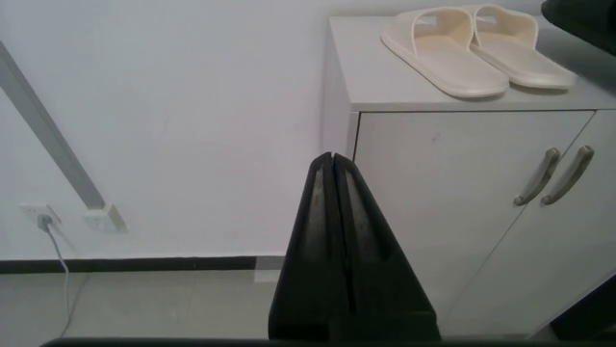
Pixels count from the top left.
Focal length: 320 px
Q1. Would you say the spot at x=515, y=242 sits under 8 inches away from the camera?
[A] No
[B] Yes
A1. A

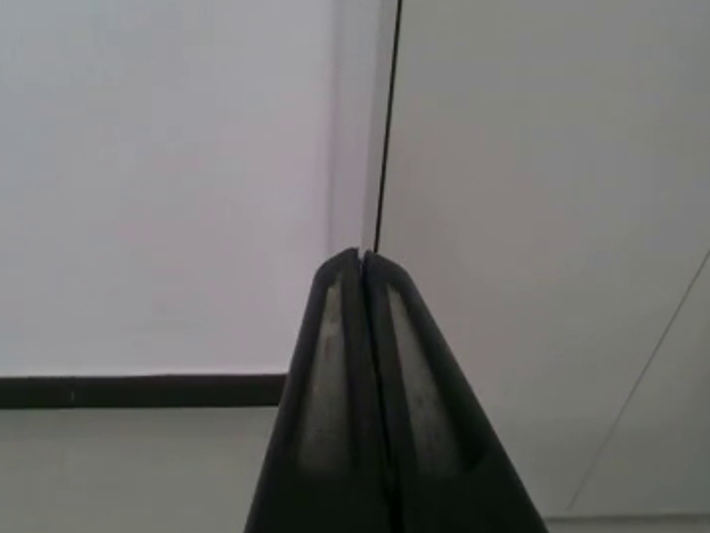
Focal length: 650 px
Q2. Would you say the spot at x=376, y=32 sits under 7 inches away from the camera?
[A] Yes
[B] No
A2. B

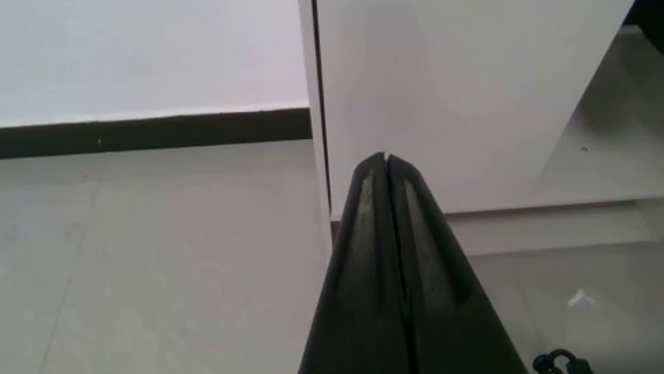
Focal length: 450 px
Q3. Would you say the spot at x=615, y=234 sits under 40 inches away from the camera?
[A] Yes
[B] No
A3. A

